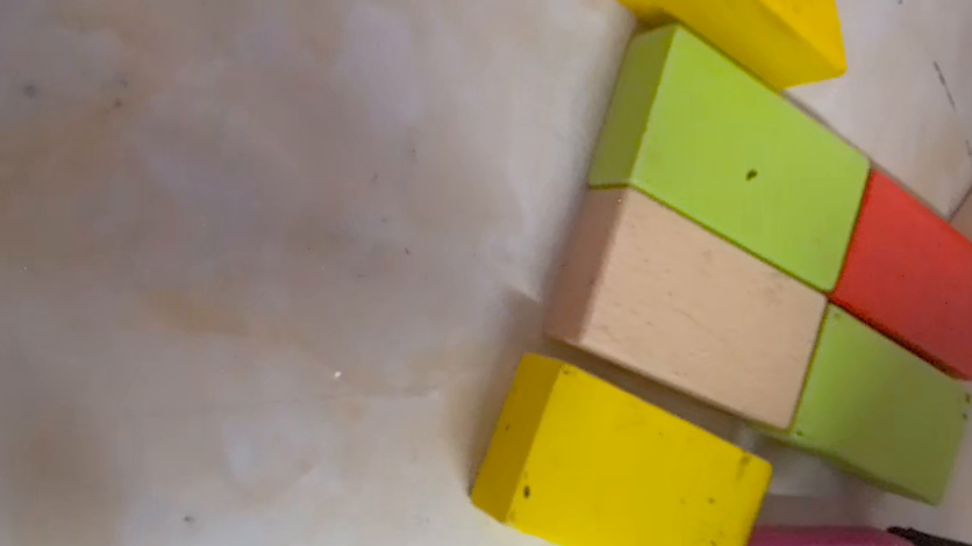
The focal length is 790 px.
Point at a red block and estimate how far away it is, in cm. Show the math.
Pixel: (922, 284)
Opposite edges: (887, 334), (953, 227)
Apparent size = √((953 - 887)² + (334 - 227)²) = 126 px
True size ≈ 3.1 cm
Distance from the camera = focal length × true size / apparent size = 790 × 3.1 / 126 = 19.4 cm
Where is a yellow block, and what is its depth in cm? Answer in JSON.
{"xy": [597, 473], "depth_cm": 14.8}
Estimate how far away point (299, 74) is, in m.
0.130
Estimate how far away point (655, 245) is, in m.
0.150
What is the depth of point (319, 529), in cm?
14.0
